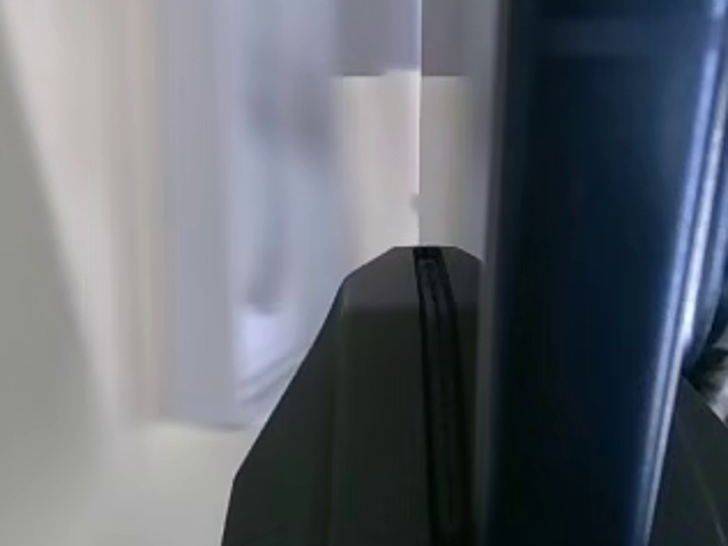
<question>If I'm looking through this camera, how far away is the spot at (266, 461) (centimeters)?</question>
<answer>That's 6.6 centimeters.</answer>
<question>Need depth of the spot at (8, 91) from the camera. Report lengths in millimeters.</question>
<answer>It's 165 millimeters away.</answer>
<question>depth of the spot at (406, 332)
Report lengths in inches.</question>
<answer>Depth: 2.9 inches.</answer>
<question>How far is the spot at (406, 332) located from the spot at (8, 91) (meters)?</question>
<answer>~0.121 meters</answer>
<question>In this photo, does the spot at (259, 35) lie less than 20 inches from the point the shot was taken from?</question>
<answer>yes</answer>
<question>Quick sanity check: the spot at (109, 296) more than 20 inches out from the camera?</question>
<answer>no</answer>
